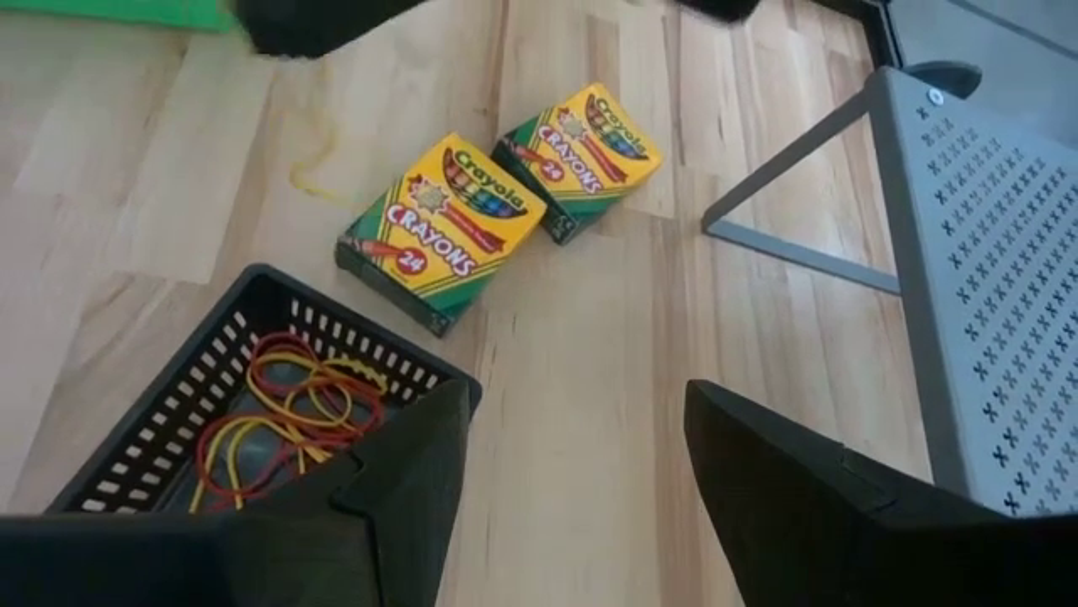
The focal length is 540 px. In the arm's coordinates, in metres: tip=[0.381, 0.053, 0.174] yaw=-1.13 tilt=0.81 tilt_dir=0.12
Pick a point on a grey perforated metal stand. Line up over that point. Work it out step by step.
Grey perforated metal stand: at (979, 177)
Going straight down, the gripper lands at: (436, 484)
Gap right in the picture: about 0.224 m
Gap up in the picture: about 0.134 m
Picture right, in the arm's axes = (cos(yaw), sin(yaw)) = (cos(-1.13), sin(-1.13)) = (0.427, -0.904)
Picture up, in the arm's axes = (-sin(yaw), cos(yaw)) = (0.904, 0.427)
Move = gap right * picture right + gap up * picture up = 0.224 * (0.427, -0.904) + 0.134 * (0.904, 0.427) = (0.217, -0.145) m
Goal = tip + move = (0.381, 0.053) + (0.217, -0.145) = (0.598, -0.092) m
Length of the move = sqrt(0.217^2 + (-0.145)^2) = 0.261 m
Lined up before moving (within 0.02 m)? 0.261 >= 0.02, so no
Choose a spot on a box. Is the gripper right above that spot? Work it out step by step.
Box: at (425, 247)
Going straight down, the gripper lands at: (436, 484)
Gap right in the picture: about -0.020 m
Gap up in the picture: about 0.119 m
Picture right, in the arm's axes = (cos(yaw), sin(yaw)) = (cos(-1.13), sin(-1.13)) = (0.427, -0.904)
Picture up, in the arm's axes = (-sin(yaw), cos(yaw)) = (0.904, 0.427)
Move = gap right * picture right + gap up * picture up = -0.020 * (0.427, -0.904) + 0.119 * (0.904, 0.427) = (0.099, 0.069) m
Goal = tip + move = (0.381, 0.053) + (0.099, 0.069) = (0.480, 0.122) m
Length of the move = sqrt(0.099^2 + 0.069^2) = 0.121 m
Lined up (within 0.02 m)? 0.121 >= 0.02, so no
